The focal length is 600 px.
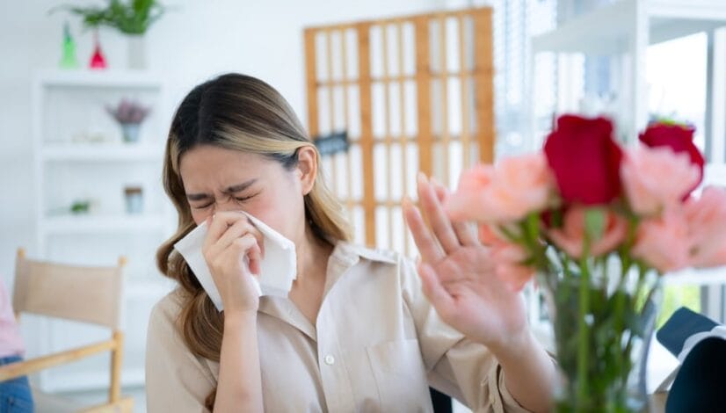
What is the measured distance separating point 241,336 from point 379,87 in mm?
2685

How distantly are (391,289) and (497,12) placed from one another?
8.26 feet

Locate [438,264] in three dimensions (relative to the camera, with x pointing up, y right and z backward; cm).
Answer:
(-7, 9, -72)

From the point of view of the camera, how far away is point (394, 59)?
11.6 feet

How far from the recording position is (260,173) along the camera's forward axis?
1.09 metres

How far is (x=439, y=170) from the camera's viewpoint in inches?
127

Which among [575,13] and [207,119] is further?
[575,13]

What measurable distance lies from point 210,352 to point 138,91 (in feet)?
8.57

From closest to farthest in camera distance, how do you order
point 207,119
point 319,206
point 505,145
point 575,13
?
point 207,119 → point 319,206 → point 575,13 → point 505,145

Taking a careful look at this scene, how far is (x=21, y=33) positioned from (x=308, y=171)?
9.27 ft

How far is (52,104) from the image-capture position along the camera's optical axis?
10.9ft

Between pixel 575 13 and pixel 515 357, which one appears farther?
pixel 575 13

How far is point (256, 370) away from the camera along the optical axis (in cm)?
100

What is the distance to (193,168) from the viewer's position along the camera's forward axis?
3.53 ft

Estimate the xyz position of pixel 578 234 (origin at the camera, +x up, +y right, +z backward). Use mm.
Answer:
(-21, 162, -448)

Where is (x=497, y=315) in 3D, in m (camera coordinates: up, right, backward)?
(-0.13, 0.16, -0.69)

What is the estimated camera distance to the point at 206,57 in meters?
3.46

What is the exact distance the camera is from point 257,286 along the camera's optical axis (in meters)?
1.01

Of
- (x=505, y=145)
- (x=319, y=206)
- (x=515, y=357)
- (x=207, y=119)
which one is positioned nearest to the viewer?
(x=515, y=357)

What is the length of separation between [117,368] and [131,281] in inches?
56.0

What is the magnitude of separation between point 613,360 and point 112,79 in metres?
3.06

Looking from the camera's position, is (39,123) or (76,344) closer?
(39,123)

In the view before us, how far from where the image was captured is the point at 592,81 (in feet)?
8.16
